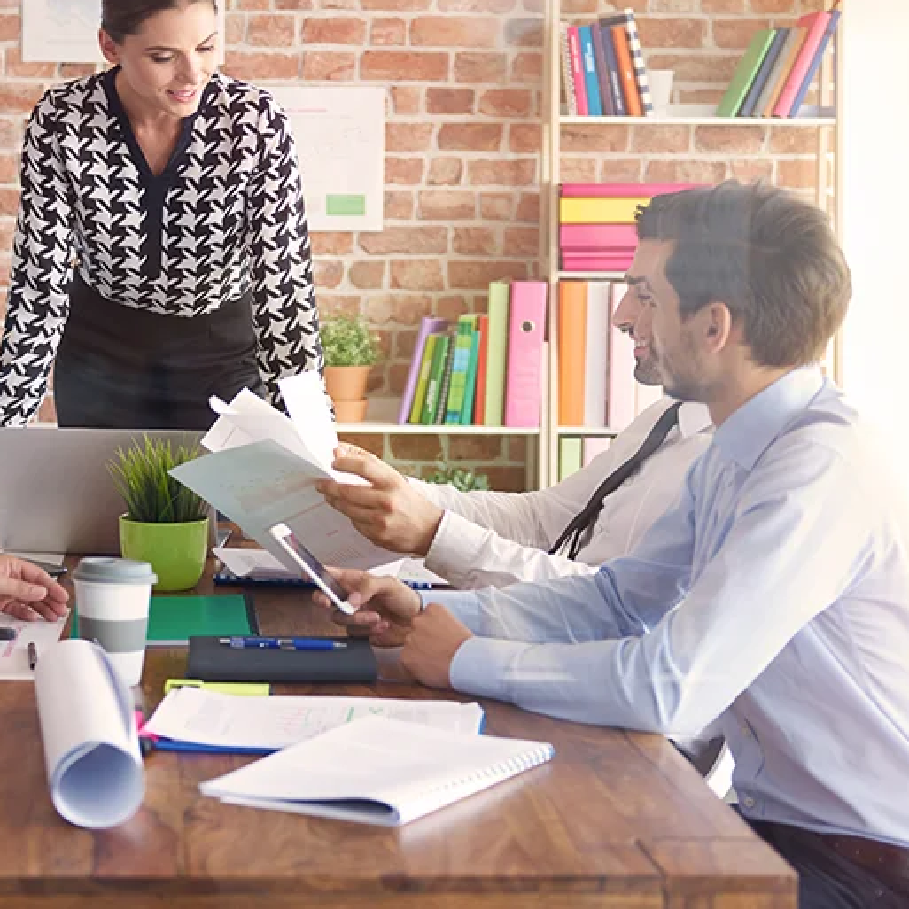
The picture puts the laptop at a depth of 8.9 ft.
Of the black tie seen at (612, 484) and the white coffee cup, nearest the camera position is the white coffee cup.
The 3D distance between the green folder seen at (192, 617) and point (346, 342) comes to 2.1 ft.
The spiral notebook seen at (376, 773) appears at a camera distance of 6.0 ft.
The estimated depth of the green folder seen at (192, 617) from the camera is 7.7 ft.
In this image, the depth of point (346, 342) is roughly 9.4 ft.
